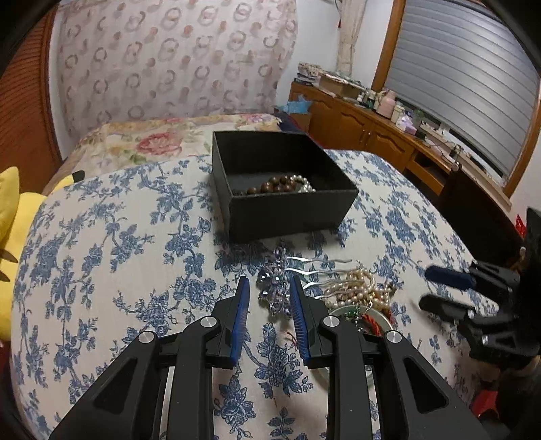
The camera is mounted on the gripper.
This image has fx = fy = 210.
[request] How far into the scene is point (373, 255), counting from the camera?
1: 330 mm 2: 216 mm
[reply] 2
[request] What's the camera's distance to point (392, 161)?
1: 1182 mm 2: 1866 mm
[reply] 1
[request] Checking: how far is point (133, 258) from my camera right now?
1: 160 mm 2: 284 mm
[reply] 1
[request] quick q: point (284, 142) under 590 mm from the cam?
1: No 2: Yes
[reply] 2
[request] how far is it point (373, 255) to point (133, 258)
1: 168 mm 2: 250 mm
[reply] 2
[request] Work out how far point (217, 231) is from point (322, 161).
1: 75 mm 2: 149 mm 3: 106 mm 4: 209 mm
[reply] 2
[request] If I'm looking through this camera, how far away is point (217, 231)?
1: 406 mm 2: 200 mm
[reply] 2
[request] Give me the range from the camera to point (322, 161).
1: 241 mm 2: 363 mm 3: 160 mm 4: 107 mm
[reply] 1
